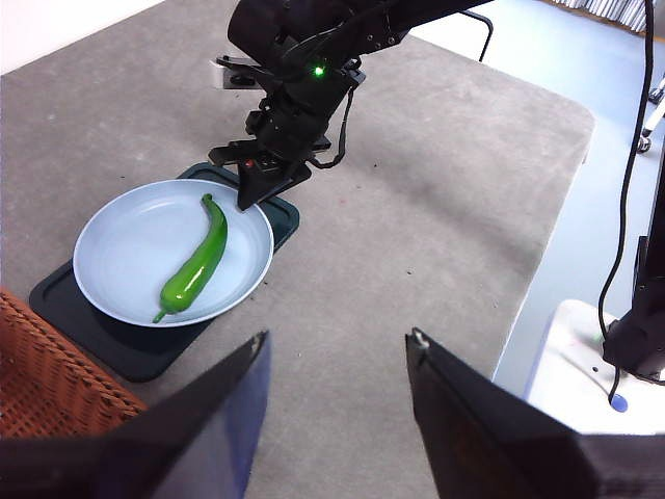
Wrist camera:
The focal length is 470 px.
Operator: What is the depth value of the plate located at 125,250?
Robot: 52 cm.
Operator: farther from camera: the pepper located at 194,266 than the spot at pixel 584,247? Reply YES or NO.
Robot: NO.
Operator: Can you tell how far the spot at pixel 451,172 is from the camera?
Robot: 67 cm.
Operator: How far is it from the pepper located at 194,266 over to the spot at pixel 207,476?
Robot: 43 cm.
